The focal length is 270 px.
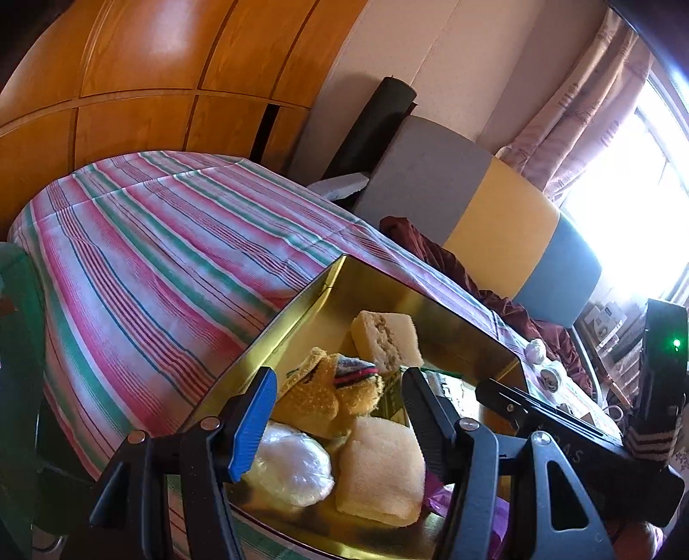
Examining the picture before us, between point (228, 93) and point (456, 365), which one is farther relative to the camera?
point (228, 93)

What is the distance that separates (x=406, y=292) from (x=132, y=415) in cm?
30.3

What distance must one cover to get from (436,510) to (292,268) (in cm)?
30.1

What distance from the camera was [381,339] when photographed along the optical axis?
0.823 feet

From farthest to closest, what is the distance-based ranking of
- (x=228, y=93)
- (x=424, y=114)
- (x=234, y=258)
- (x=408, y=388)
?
1. (x=424, y=114)
2. (x=228, y=93)
3. (x=234, y=258)
4. (x=408, y=388)

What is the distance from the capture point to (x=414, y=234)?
1.955 ft

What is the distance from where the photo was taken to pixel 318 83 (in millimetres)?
986

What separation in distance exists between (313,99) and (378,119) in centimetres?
41.2

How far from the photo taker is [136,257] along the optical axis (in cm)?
23.7

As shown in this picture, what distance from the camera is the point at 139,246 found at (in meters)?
0.250

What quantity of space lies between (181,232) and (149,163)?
31.3 centimetres

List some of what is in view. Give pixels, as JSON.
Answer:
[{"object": "gold tin", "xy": [297, 310]}]

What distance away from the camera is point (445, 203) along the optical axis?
0.905m

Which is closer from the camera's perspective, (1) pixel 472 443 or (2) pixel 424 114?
(1) pixel 472 443

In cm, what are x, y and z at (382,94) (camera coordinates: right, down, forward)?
(18.9, -88.8, 88.0)

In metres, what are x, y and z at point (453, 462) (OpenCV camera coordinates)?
(0.034, 0.048, 0.063)

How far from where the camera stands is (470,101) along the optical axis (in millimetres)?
855

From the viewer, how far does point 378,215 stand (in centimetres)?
100.2
